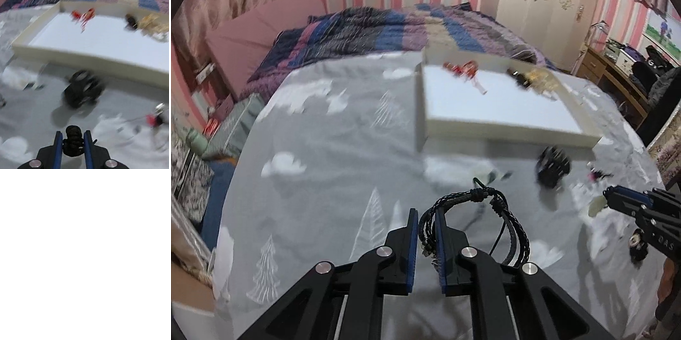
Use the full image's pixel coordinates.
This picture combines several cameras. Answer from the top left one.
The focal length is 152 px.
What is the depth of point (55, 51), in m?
0.244
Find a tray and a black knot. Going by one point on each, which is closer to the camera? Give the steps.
Tray: pixel (96, 57), depth ≈ 21.9 cm
Black knot: pixel (73, 142), depth ≈ 11.8 cm
Depths: 11.8 < 21.9
Answer: black knot
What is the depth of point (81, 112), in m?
0.206
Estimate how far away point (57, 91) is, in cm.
23.3
